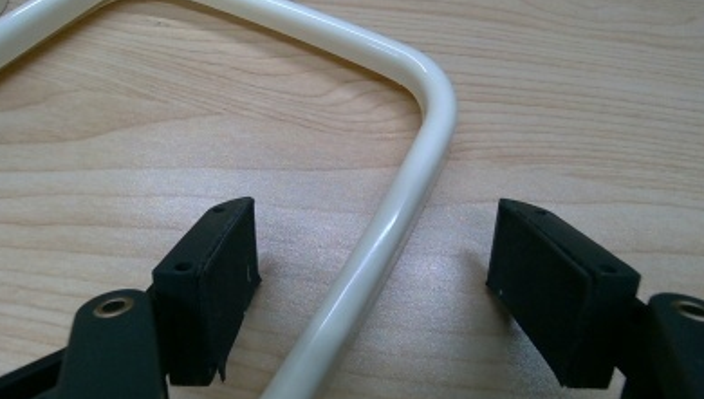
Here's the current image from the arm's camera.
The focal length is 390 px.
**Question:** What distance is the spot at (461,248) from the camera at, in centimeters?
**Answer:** Estimated at 11.2 cm.

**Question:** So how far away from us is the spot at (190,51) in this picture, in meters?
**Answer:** Roughly 0.150 m.

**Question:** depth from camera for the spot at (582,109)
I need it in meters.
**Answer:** The depth is 0.140 m.

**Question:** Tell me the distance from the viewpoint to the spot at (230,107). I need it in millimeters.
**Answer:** Roughly 136 mm.

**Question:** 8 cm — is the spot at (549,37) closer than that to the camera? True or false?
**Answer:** False

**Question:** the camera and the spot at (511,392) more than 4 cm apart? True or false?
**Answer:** True

